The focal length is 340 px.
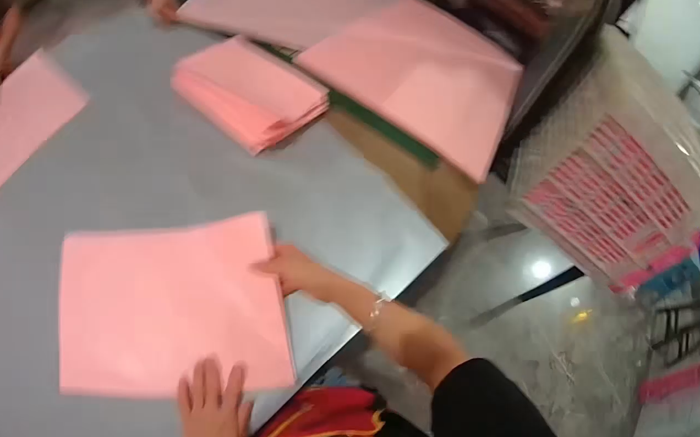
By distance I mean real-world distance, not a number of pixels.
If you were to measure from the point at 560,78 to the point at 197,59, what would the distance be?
89.8 centimetres

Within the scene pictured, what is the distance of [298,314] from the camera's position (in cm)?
47.1

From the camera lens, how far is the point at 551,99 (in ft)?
2.440

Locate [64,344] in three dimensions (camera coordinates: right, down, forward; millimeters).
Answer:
(-408, 199, 340)

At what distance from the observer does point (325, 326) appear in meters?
0.484

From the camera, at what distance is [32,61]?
503 mm

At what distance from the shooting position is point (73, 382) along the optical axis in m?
0.321

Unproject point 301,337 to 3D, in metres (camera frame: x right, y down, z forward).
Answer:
(-0.067, 0.171, 0.463)

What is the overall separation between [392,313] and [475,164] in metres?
0.457

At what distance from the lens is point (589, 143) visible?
0.543 m

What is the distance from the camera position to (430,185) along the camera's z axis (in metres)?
0.649

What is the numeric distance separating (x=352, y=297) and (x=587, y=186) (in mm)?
576

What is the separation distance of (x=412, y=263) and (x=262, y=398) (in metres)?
0.329

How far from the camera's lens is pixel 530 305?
1291 millimetres

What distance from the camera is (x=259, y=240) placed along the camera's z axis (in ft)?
1.529

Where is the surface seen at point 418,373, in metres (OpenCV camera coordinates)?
(0.091, 0.198, 0.394)
